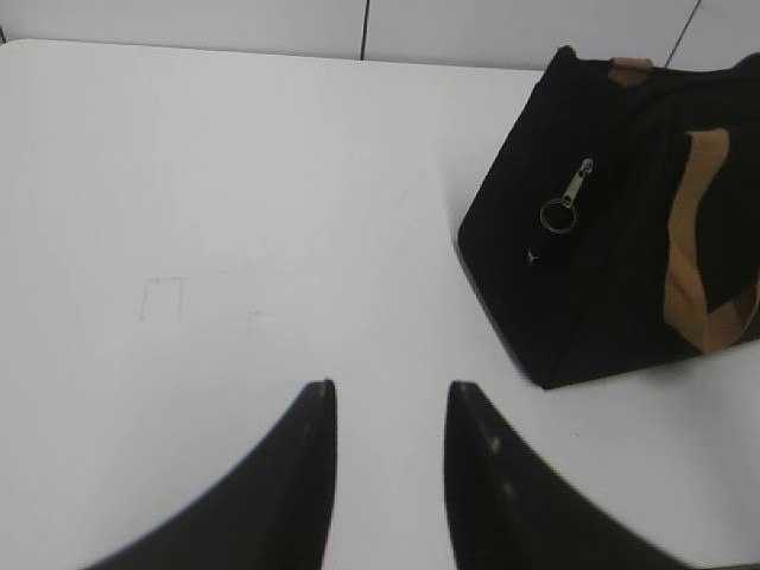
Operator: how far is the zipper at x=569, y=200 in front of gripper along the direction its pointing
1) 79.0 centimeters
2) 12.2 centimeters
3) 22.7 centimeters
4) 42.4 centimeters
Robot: 3
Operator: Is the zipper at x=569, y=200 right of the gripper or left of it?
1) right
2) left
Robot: 1
